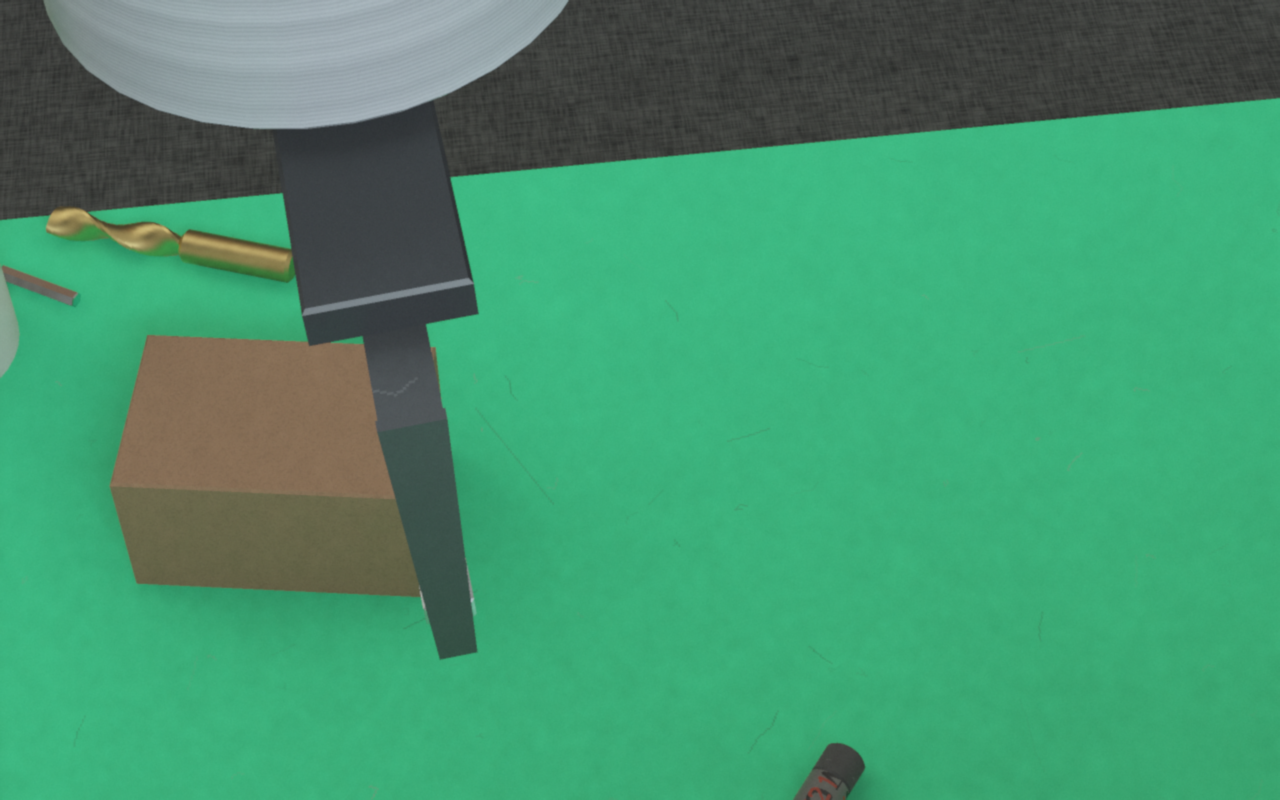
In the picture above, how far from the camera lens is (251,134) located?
211.2 centimetres

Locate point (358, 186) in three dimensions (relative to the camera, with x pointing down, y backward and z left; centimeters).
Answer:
(-2.4, -29.4, 3.2)

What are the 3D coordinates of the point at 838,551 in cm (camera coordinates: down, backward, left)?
(4.7, -80.3, -6.2)

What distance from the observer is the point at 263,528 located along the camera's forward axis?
77.0 cm

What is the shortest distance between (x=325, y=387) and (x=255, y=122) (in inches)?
19.23

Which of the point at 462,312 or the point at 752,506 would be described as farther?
the point at 752,506

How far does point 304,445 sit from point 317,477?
13 mm

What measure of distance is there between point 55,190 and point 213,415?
1.354 m

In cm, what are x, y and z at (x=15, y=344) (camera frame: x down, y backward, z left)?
(-1.8, -85.8, 20.8)

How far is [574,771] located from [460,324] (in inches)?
7.05

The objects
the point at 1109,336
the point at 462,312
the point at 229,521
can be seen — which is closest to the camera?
the point at 462,312

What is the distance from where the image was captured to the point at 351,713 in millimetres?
767

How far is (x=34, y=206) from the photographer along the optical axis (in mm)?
2062

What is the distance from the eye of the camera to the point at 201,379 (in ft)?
2.572

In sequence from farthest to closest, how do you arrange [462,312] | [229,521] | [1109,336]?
1. [1109,336]
2. [229,521]
3. [462,312]

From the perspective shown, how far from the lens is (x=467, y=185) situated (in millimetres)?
906

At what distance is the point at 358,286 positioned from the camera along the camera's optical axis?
0.930ft

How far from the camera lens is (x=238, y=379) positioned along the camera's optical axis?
78.4 centimetres

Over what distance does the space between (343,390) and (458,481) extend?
6.0 centimetres

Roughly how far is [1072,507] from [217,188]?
1362mm

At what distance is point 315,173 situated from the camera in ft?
0.969

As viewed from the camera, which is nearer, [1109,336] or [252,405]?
[252,405]
